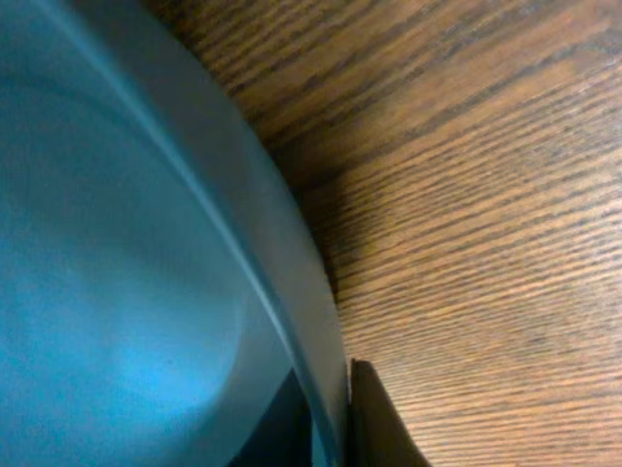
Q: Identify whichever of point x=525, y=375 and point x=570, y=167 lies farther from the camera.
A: point x=525, y=375
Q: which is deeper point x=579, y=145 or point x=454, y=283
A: point x=454, y=283
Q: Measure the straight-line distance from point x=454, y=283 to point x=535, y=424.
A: 4.6 centimetres
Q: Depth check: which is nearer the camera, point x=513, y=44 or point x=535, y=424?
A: point x=513, y=44
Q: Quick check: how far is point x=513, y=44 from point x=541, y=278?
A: 4.8 centimetres
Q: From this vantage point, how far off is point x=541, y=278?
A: 8.9 centimetres
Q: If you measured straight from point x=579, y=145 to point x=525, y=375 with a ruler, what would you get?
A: 5.6 centimetres
